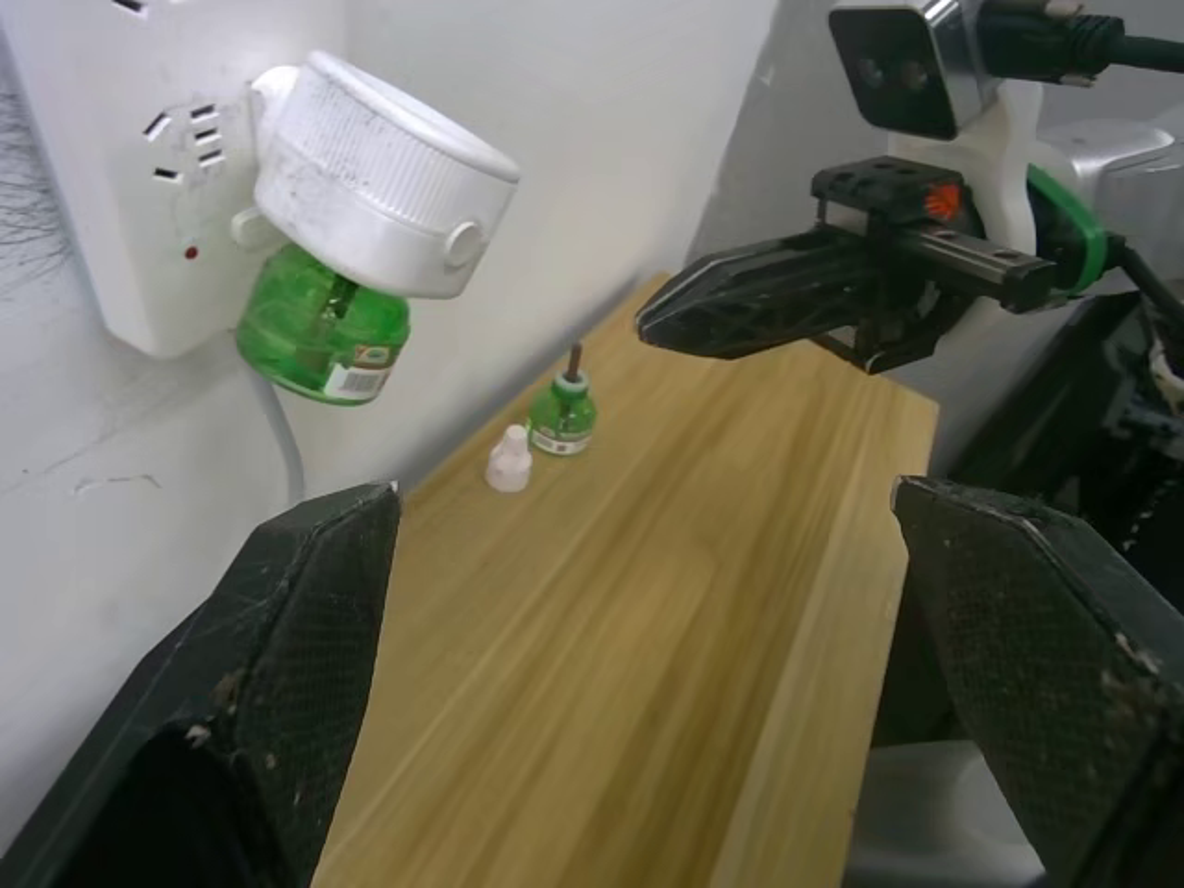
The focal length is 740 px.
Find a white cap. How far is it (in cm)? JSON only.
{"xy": [511, 461], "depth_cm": 42.9}
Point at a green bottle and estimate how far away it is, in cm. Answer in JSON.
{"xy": [326, 337], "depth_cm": 19.4}
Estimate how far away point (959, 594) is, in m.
0.09
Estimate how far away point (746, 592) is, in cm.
40.4
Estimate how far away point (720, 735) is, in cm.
33.9
